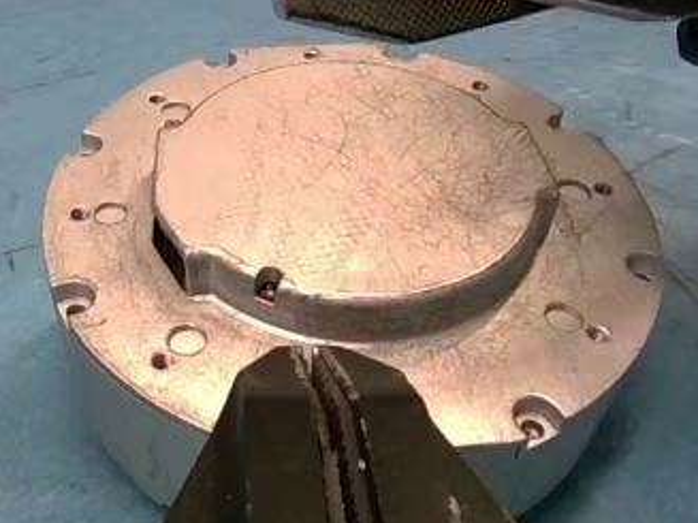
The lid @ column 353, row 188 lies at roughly 133 millimeters from the camera.
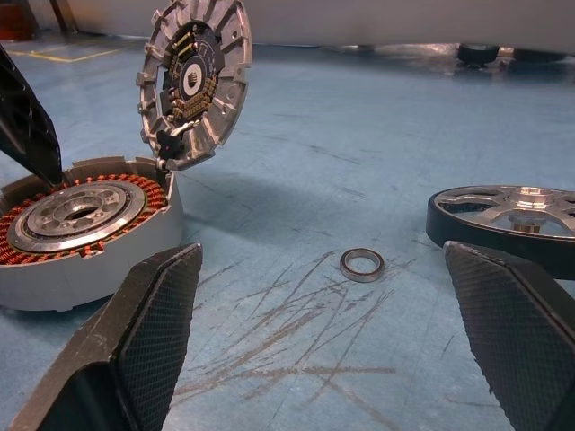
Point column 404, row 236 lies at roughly 189 millimeters from the camera.
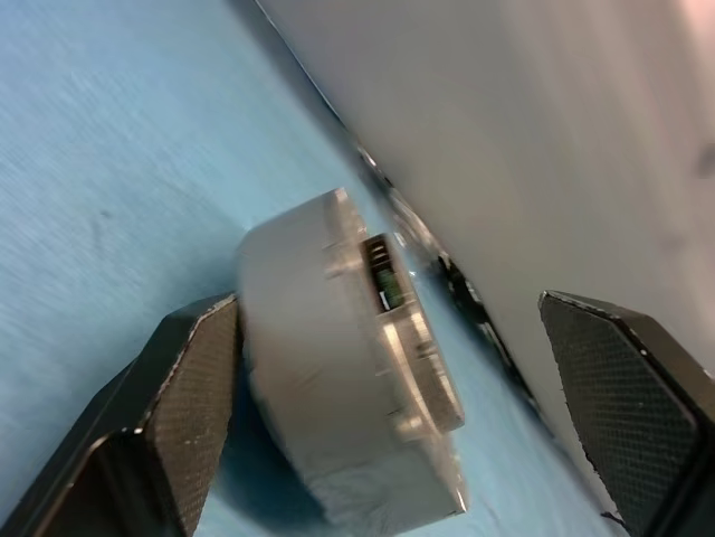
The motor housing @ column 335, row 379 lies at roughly 89 millimeters from the camera.
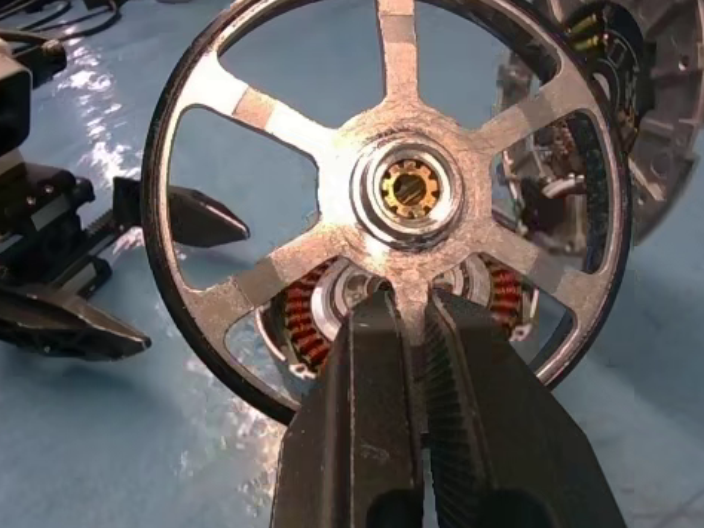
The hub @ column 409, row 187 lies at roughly 98 millimeters from the camera.
